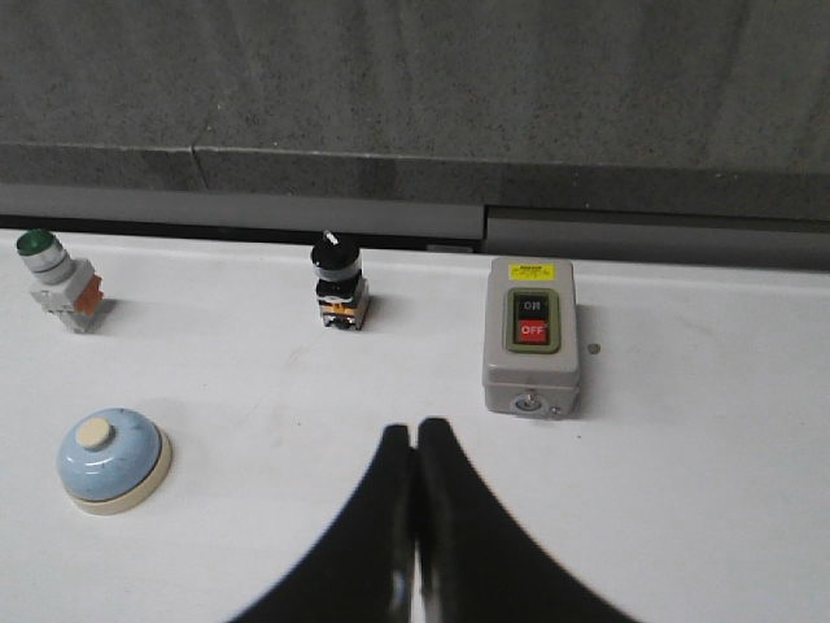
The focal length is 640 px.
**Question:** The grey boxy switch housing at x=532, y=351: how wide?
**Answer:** My estimate is 5.6 centimeters.

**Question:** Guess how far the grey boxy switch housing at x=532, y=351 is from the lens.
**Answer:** It's 38.7 centimeters away.

